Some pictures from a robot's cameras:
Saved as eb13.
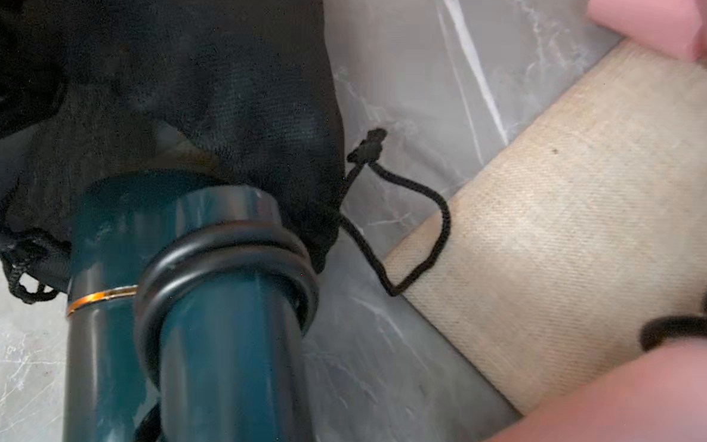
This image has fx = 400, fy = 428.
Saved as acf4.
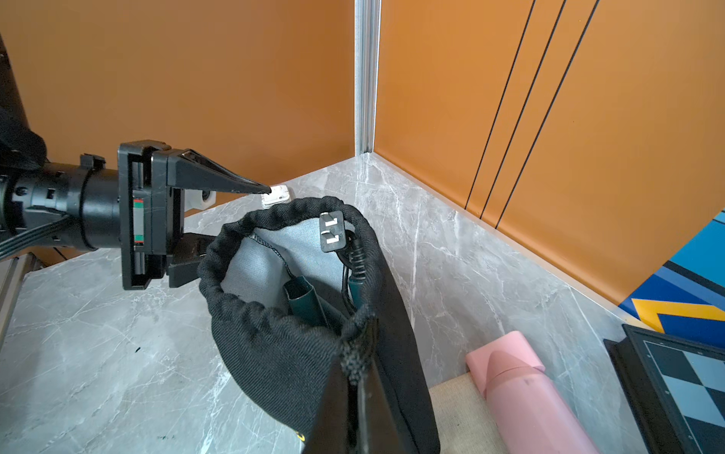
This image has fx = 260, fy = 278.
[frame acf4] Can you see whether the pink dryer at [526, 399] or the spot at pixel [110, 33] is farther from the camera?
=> the spot at pixel [110, 33]
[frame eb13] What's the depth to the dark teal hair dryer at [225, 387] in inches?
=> 2.7 in
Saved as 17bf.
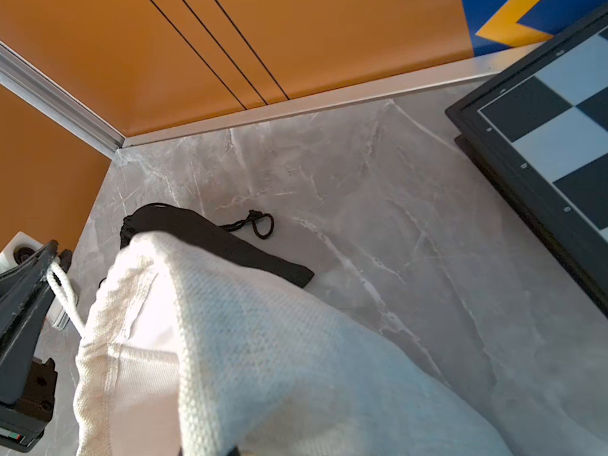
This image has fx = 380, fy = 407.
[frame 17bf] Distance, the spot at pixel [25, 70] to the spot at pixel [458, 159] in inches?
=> 25.6 in
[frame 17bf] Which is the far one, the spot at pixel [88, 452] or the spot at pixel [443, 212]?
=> the spot at pixel [443, 212]
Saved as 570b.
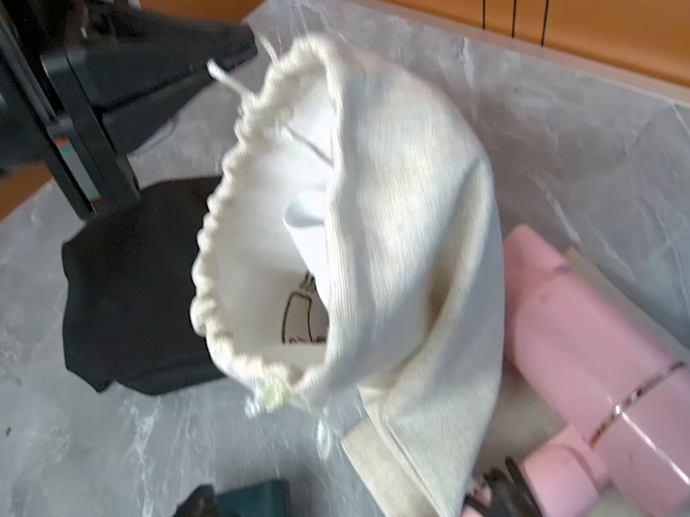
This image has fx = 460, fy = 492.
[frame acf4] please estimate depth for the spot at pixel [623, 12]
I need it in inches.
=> 11.7 in
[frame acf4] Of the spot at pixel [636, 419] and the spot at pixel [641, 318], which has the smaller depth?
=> the spot at pixel [636, 419]
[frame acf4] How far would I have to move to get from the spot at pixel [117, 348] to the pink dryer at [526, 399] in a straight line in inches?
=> 18.4 in
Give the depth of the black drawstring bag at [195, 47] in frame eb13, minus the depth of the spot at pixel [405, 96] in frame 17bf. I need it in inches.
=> -11.4 in
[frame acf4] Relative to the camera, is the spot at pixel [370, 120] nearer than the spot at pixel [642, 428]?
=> no
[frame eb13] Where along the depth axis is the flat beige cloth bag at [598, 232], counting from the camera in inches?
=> 6.5 in
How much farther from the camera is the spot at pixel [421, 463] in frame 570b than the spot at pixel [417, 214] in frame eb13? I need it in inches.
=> 2.1 in
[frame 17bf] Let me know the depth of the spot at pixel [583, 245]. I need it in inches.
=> 9.8 in
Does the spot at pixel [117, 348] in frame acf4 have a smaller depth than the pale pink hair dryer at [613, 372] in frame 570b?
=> no
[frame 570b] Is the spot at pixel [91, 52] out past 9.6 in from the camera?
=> no
